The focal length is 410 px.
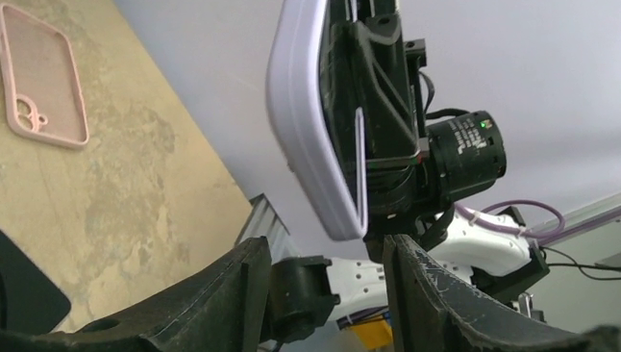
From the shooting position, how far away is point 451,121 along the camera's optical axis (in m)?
0.306

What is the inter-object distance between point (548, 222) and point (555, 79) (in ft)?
0.850

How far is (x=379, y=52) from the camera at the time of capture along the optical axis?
8.34 inches

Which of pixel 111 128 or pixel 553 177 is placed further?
pixel 553 177

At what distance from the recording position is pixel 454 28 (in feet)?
2.020

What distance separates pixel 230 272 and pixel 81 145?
41.4 centimetres

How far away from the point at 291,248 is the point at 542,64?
53.8 cm

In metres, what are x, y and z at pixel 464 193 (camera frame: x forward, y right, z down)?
(0.316, 0.122, 0.014)

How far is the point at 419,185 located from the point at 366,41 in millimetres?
172

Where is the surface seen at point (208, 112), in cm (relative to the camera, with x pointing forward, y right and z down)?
(72.9, -17.3, -11.0)

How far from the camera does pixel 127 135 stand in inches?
21.11

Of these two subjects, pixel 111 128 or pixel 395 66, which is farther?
pixel 111 128

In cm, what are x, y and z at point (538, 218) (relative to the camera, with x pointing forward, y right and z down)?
(72.2, 42.1, 7.9)

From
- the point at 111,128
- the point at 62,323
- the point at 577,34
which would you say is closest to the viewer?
the point at 62,323

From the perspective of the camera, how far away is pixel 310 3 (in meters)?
0.100

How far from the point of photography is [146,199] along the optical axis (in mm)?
515

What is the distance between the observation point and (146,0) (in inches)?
26.21

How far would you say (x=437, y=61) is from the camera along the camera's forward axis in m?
0.639

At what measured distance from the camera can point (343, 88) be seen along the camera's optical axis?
163 mm

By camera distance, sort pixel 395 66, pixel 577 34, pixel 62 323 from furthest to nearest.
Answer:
pixel 577 34
pixel 62 323
pixel 395 66

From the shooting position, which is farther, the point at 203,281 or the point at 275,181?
the point at 275,181

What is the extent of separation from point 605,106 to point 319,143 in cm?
72.3

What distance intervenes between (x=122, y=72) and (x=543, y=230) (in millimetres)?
728
